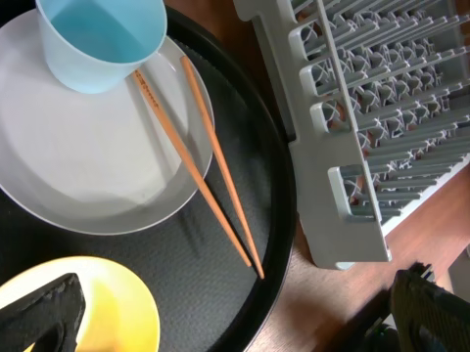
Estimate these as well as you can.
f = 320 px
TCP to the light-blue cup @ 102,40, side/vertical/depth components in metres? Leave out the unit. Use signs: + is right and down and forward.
[-0.115, -0.058, 0.218]
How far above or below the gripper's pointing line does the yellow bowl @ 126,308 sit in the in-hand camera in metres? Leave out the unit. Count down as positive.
0.126
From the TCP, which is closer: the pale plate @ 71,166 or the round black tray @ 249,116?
pale plate
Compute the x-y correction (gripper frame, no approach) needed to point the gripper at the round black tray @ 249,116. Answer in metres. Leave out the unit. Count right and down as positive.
[0.011, 0.027]
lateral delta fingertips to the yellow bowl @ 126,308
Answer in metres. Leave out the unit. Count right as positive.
-0.086
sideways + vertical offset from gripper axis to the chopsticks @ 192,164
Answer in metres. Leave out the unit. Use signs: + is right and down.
[-0.042, 0.045]
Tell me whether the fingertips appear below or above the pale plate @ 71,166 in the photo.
below
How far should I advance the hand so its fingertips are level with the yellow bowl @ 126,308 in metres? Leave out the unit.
0.103
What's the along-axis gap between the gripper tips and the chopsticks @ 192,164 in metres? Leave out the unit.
0.192
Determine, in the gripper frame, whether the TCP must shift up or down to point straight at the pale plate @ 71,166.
down
